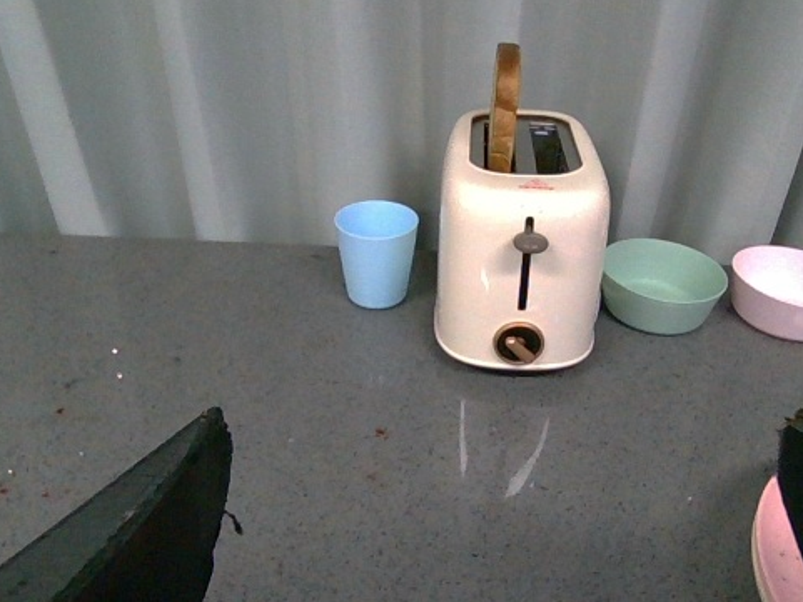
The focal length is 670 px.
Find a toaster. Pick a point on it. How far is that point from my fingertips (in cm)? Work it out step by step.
Where the fingertips would meet: at (500, 433), depth ≈ 10.2 cm
Toaster: at (521, 232), depth ≈ 47.8 cm
Ahead = object depth - fingertip depth = 47.8 - 10.2 = 37.6 cm
Right of the fingertips ≈ 4.8 cm
Down from the fingertips ≈ -6.5 cm
Total distance = √(ahead² + right² + down²) = √(37.6² + 4.8² + (-6.5)²) = 38.5 cm
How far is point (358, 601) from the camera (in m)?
0.380
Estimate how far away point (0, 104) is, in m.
0.693
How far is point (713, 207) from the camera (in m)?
0.706
